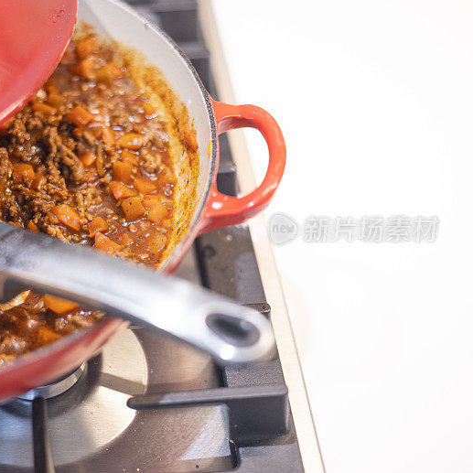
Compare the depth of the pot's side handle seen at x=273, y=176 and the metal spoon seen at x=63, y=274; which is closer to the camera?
metal spoon
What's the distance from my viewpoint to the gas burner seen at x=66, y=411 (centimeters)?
70.9
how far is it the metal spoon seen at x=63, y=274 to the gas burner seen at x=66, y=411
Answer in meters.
0.160
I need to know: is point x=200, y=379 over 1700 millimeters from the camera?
no
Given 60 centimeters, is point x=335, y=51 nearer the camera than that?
no
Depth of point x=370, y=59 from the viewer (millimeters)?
979
